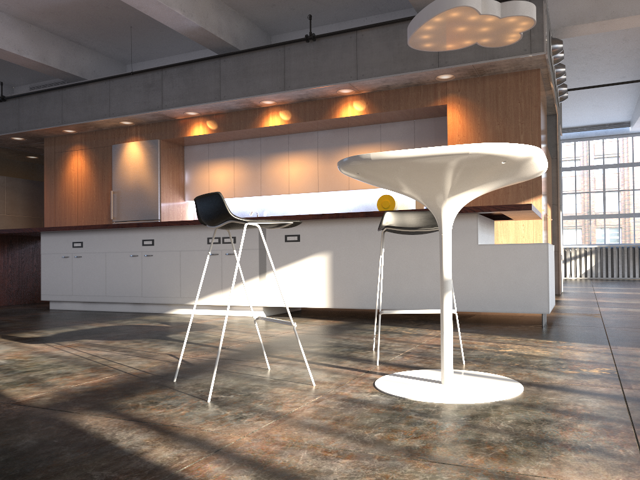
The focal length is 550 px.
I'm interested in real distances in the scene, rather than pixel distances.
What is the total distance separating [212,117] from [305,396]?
265 inches

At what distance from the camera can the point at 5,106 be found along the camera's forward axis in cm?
925

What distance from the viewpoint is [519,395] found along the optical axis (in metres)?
2.17

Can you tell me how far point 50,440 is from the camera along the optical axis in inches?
66.5

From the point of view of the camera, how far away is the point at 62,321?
5160 millimetres

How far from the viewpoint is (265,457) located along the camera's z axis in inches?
60.0

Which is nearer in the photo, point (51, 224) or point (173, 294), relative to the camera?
point (173, 294)

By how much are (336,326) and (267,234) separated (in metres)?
1.29

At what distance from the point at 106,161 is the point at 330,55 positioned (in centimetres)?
437

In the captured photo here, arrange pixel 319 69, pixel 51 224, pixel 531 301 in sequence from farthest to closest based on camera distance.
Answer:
pixel 51 224 > pixel 319 69 > pixel 531 301

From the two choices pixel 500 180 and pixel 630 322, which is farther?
pixel 630 322

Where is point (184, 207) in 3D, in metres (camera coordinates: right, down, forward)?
(-2.60, -0.73, 9.02)

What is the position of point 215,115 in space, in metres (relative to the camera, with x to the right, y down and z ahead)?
(-1.88, -2.00, 8.14)

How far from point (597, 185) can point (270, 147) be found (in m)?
9.91

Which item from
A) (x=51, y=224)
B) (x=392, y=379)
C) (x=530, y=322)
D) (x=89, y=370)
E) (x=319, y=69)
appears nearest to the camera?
(x=392, y=379)

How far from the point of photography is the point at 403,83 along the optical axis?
682 centimetres

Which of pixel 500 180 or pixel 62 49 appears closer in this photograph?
pixel 500 180

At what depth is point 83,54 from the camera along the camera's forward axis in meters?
8.75

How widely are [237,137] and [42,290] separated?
3.49 meters

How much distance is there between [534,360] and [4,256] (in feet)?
22.9

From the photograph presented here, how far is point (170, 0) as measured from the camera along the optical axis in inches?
251

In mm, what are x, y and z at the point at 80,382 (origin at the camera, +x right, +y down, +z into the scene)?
(-1192, 591, 2514)

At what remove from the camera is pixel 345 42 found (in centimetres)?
678
